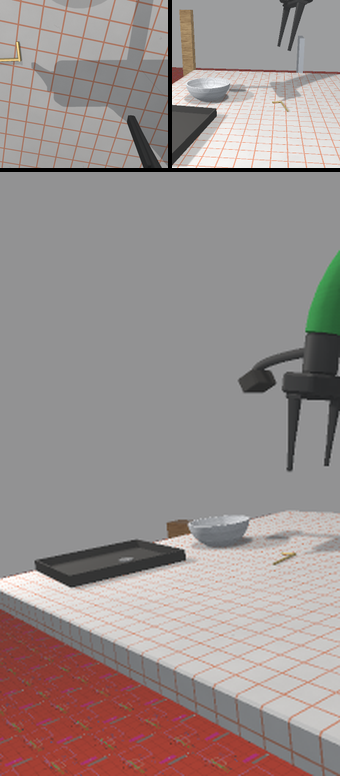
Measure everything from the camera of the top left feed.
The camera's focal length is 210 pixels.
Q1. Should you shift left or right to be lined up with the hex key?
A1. left

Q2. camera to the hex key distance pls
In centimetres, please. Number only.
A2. 23.5

